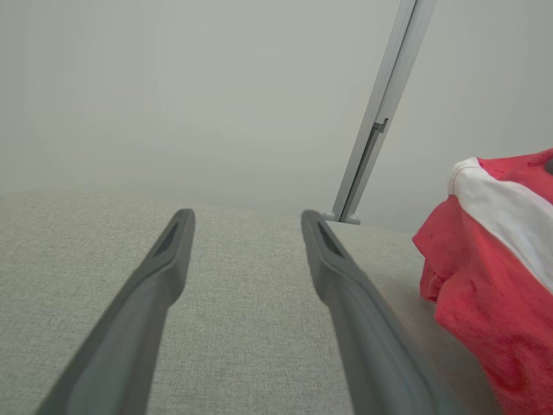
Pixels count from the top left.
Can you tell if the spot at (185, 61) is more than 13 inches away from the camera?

yes

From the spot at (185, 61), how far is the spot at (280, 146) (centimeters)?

28

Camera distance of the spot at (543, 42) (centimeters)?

59

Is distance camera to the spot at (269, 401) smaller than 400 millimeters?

yes

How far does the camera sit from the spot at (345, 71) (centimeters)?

60

